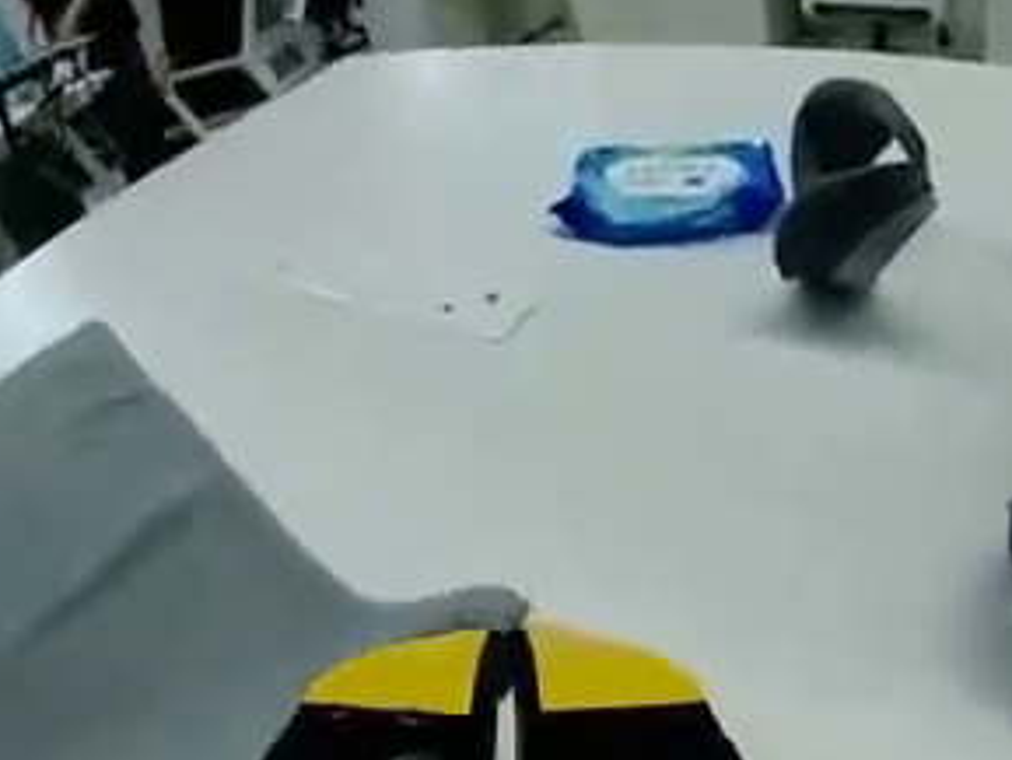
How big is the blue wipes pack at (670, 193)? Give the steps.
Real size ≈ 16.9 cm
Endpoints: (565, 196), (782, 190)
Size in pixels = √((782 − 565)² + (196 − 190)²) = 217 px
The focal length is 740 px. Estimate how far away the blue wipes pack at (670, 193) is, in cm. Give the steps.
Depth = focal length × real size ÷ size in pixels = 740 × 16.9 ÷ 217 = 57.6 cm
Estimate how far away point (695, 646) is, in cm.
28.2
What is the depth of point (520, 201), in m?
0.65
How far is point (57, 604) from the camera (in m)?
0.36
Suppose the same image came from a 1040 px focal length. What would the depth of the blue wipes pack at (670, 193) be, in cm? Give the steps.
Depth = focal length × real size ÷ size in pixels = 1040 × 16.9 ÷ 217 = 81.0 cm
